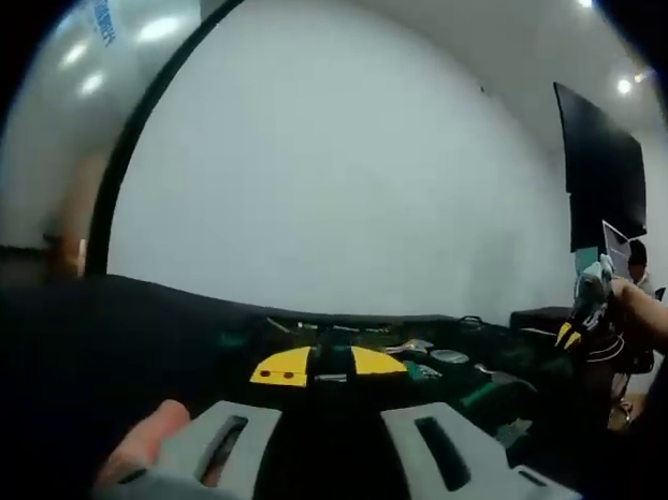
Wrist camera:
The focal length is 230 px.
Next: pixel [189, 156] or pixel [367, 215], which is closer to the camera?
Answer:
pixel [189, 156]
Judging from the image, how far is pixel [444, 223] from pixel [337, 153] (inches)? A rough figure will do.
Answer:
20
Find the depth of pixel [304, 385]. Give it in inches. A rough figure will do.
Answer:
3
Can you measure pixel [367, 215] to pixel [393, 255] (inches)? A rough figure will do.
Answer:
6
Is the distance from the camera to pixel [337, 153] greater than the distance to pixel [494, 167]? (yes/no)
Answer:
no
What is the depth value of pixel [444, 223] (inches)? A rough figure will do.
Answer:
33
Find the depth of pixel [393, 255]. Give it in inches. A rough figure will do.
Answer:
30
